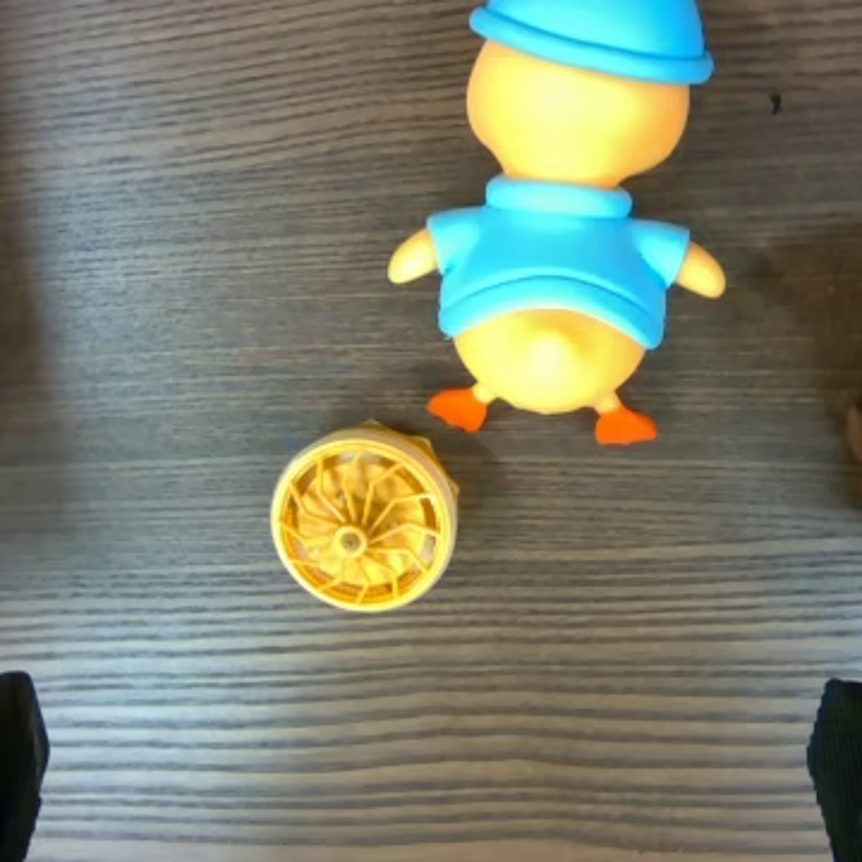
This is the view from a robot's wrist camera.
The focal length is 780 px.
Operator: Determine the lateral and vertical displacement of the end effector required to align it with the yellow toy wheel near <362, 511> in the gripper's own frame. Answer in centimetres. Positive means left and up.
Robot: [2.0, -3.7]
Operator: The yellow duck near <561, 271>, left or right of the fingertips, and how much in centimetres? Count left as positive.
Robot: -2.7
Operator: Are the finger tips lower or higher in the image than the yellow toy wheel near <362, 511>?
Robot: lower
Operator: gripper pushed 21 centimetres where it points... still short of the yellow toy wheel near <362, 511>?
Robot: no
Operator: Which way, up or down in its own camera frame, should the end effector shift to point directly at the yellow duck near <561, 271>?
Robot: up
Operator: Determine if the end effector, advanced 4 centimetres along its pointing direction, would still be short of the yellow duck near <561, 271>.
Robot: yes
